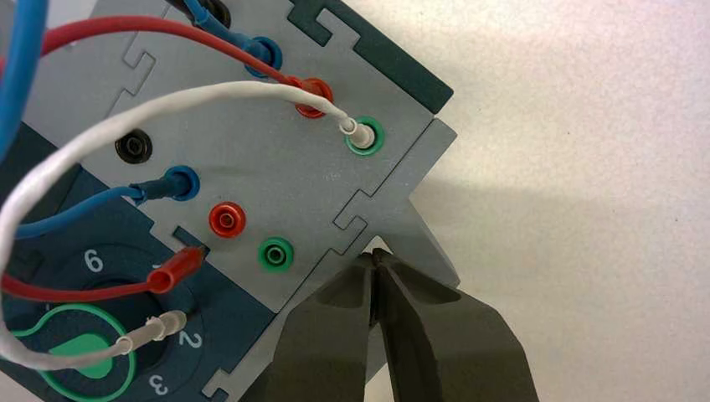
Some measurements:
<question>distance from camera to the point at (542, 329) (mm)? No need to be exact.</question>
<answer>158</answer>
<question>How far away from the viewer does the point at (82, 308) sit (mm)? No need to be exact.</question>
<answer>131</answer>
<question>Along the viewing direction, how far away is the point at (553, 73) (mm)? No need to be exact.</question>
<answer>139</answer>
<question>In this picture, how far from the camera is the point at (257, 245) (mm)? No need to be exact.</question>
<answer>140</answer>
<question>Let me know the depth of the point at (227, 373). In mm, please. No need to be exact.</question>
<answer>155</answer>
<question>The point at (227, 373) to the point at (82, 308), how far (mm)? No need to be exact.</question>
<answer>62</answer>
